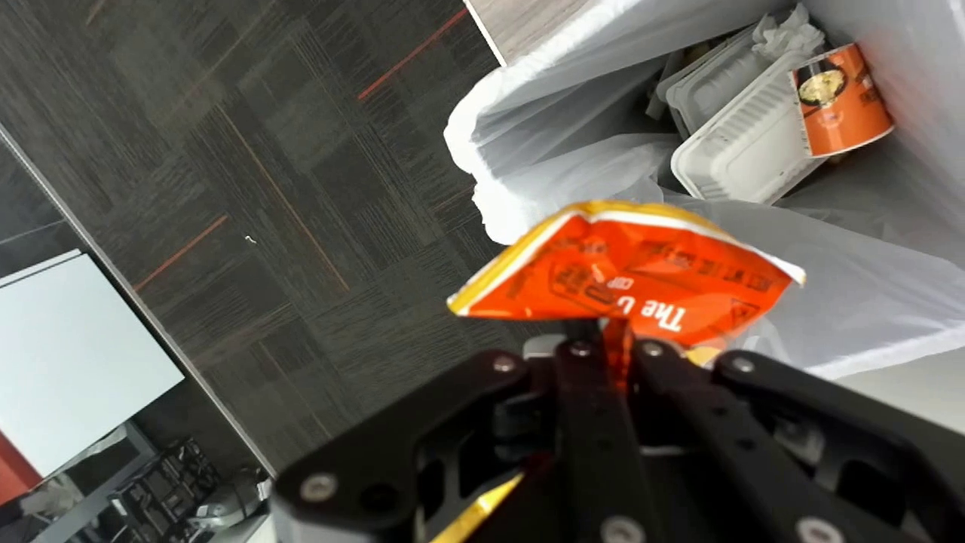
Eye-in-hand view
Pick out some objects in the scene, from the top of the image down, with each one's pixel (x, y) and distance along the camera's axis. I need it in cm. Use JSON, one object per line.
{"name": "crumpled white tissue", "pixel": [772, 41], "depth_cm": 75.9}
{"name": "white foam tray", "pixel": [701, 93], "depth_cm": 79.4}
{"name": "orange paper cup", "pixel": [842, 109], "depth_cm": 63.5}
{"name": "white foam tray", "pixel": [752, 150], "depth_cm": 73.4}
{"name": "white plastic bag", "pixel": [626, 167], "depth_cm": 70.2}
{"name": "trash bin", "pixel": [877, 234], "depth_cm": 57.1}
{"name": "white plastic bag", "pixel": [865, 303], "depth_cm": 47.8}
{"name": "white board", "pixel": [76, 362], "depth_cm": 178.7}

